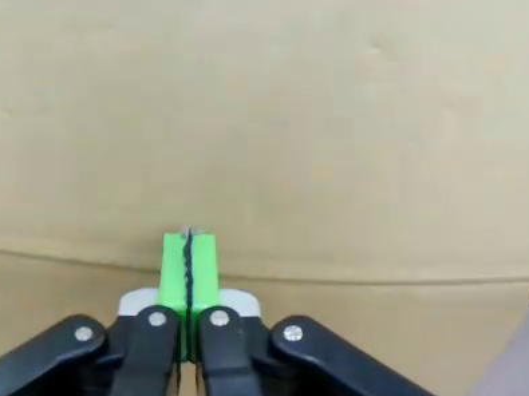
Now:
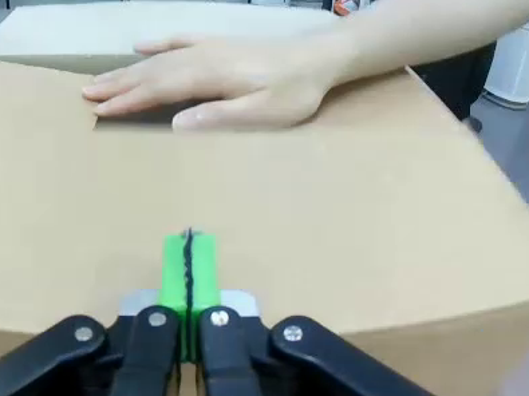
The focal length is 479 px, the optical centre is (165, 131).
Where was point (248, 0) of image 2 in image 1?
out of view
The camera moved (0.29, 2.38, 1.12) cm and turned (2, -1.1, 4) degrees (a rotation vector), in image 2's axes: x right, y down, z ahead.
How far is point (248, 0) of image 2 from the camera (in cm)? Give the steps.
Match in image 1: out of view, so can't triangulate
Depth by eye ≈ 380.6 cm
